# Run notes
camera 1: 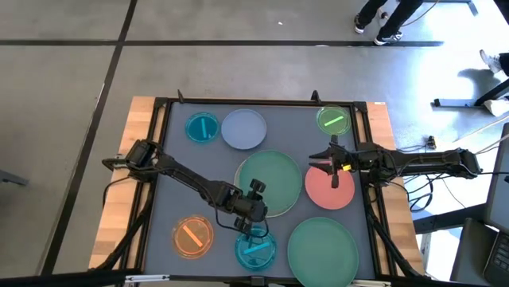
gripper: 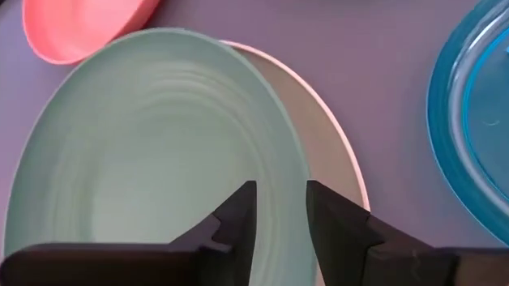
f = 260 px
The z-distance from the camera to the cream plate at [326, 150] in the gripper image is 146 millimeters.
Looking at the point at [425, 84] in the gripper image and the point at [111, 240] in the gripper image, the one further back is the point at [111, 240] in the gripper image.
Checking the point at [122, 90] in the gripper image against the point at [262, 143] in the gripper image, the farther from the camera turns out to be the point at [122, 90] in the gripper image.
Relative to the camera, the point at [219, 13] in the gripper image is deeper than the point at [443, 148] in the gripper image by 79 millimeters.
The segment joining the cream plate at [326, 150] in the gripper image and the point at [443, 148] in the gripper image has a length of 57 millimeters.
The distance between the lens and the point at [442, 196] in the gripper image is 133 millimeters.
